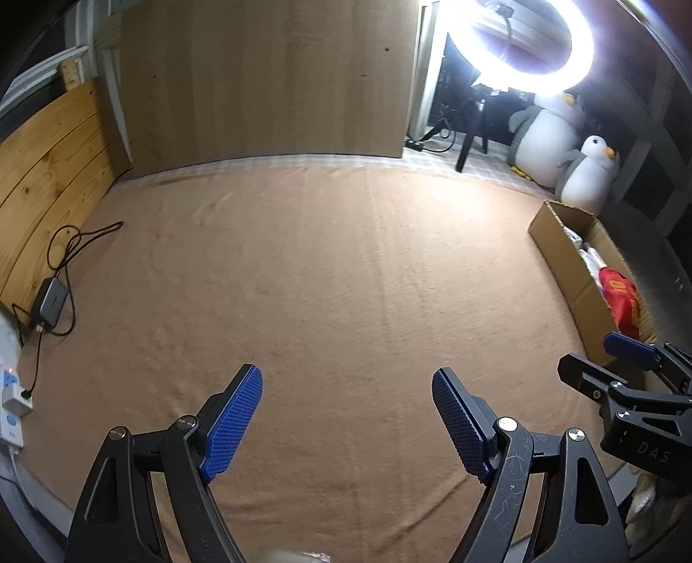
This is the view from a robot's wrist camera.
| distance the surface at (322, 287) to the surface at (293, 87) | 34.9cm |
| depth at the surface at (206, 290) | 25.4cm |
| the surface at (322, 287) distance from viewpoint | 26.6cm |
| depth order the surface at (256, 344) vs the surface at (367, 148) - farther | the surface at (367, 148) |
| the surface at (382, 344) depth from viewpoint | 23.5cm |
